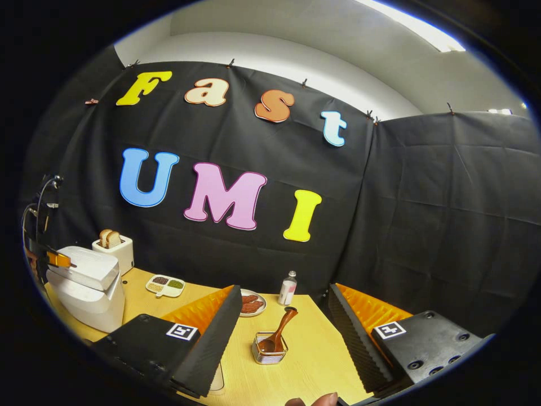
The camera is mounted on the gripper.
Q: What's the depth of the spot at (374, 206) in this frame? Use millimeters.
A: About 942 millimeters from the camera.
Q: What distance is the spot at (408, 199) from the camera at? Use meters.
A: Depth: 0.752 meters.
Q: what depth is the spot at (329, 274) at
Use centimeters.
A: The spot at (329, 274) sits about 100.5 centimeters away.
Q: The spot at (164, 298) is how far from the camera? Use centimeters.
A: Its depth is about 52.0 centimeters.
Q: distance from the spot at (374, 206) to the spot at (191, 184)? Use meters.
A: ~1.002 meters
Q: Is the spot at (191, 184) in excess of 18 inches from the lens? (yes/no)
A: yes
